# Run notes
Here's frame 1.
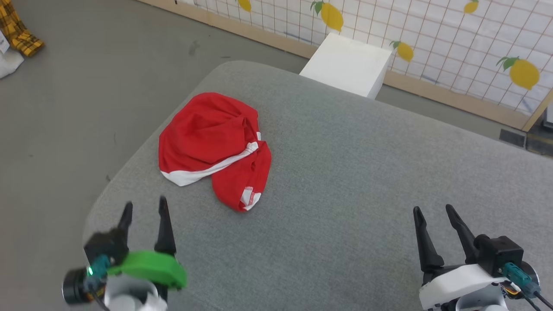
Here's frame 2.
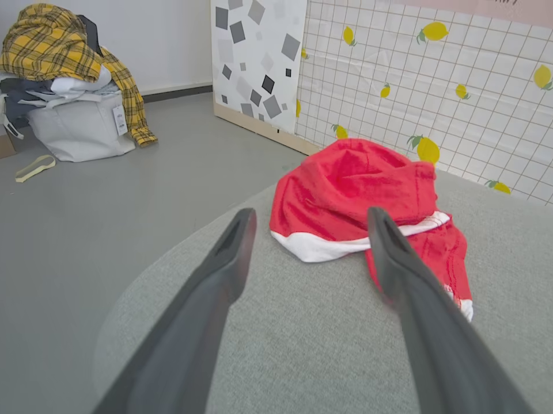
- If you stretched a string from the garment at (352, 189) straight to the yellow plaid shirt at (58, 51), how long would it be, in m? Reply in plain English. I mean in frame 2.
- Estimated: 1.165 metres.
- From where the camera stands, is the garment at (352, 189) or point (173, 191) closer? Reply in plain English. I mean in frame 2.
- It looks like the garment at (352, 189) is nearer.
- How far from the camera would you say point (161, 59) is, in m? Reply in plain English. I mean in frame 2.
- Approximately 1.708 metres.
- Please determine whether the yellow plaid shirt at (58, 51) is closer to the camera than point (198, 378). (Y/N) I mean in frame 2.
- N
